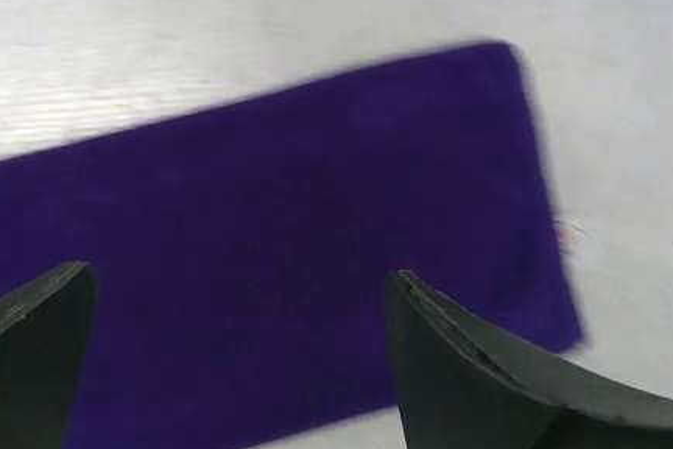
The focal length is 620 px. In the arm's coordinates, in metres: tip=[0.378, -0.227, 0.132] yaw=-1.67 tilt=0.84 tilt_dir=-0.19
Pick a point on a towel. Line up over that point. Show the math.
Towel: at (215, 251)
Going straight down, the gripper lands at: (225, 236)
Offset right in the image ≈ -0.004 m
Offset up in the image ≈ -0.006 m
Image right, in the arm's axes = (cos(yaw), sin(yaw)) = (cos(-1.67), sin(-1.67)) = (-0.099, -0.995)
Image up, in the arm's axes = (-sin(yaw), cos(yaw)) = (0.995, -0.099)
Move = offset right * image right + offset up * image up = -0.004 * (-0.099, -0.995) + (-0.006) * (0.995, -0.099) = (-0.006, 0.005) m
New position = tip + move = (0.378, -0.227) + (-0.006, 0.005) = (0.372, -0.222) m
Distance to move = sqrt((-0.006)^2 + 0.005^2) = 0.008 m
Lined up before moving (within 0.02 m)? 0.008 < 0.02, so yes
